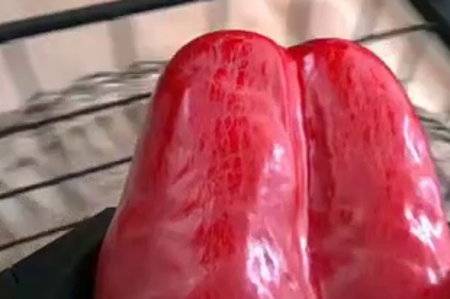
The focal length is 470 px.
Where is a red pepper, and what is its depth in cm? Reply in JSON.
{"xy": [279, 296], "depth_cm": 6.6}
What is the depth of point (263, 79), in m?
0.08
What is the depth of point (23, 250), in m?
0.21
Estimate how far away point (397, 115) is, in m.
0.08
